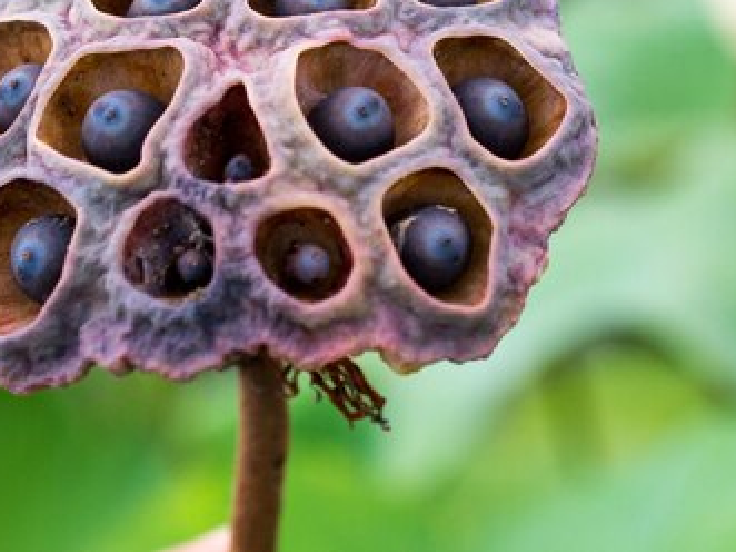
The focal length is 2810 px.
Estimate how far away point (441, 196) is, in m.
0.415
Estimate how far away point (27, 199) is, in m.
0.418
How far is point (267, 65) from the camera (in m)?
0.416
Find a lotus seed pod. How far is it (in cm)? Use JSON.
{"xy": [245, 127], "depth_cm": 41.8}
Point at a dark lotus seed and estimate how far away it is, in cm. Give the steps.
Position in the image: (41, 254)
Edge pixels: (30, 297), (52, 214)
Size in pixels = √((52 - 30)² + (297 - 214)²) = 86 px
True size ≈ 1.3 cm
Distance = focal length · true size / size in pixels = 2810 · 1.3 / 86 = 42.5 cm
